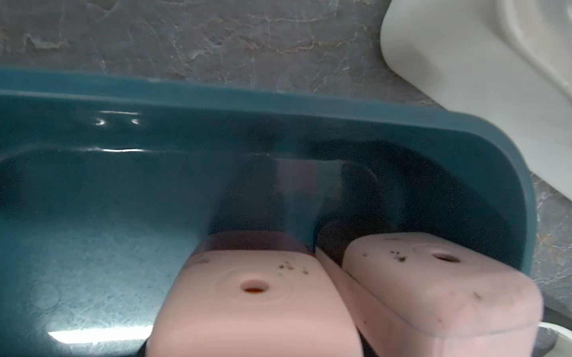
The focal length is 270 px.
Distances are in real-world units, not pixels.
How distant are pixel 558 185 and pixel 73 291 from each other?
1.031 feet

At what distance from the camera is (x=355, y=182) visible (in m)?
0.159

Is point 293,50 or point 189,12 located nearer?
point 189,12

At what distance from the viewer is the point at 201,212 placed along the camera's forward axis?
0.129m

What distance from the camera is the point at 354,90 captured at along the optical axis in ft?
0.517

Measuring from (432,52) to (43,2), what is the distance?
0.545ft

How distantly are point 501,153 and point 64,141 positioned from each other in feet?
0.558

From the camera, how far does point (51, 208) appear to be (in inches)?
4.09

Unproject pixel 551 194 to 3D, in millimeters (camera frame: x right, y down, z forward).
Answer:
(202, 13, 234)

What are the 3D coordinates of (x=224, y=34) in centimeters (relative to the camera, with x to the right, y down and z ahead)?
(-3.0, -6.4, 12.8)

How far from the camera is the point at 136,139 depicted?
0.111 m

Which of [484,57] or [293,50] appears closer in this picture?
[484,57]

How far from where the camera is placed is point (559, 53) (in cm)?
10.3

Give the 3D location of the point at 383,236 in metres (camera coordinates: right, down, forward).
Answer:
(0.044, 0.025, 0.129)

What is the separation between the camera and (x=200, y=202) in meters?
0.128

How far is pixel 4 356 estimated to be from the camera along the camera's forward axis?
0.335 ft

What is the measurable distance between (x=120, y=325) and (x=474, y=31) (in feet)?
0.627

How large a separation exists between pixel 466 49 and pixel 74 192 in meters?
0.173

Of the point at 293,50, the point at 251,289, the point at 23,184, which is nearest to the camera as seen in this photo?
the point at 251,289

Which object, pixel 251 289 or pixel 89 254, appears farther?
pixel 89 254

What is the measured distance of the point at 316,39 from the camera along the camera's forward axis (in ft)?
0.477

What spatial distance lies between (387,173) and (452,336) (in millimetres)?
88

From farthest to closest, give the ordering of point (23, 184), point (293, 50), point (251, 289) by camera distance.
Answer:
point (293, 50), point (23, 184), point (251, 289)
